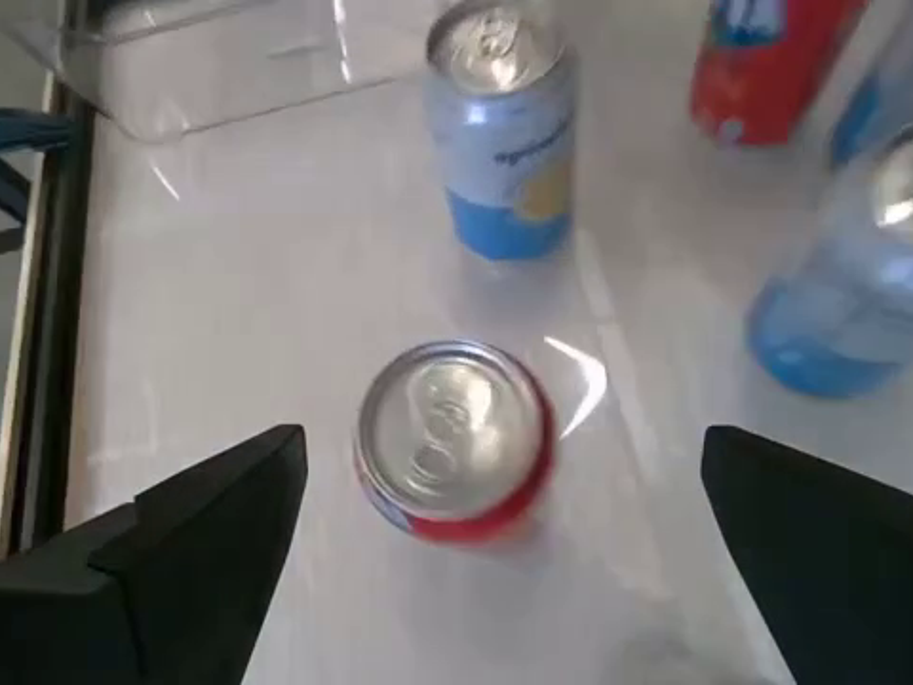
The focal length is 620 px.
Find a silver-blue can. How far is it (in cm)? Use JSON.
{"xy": [501, 65], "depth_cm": 23.2}
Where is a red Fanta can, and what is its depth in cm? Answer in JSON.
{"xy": [777, 39], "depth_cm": 27.2}
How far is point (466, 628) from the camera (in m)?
0.275
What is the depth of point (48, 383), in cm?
34.6
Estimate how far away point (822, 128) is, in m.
0.334
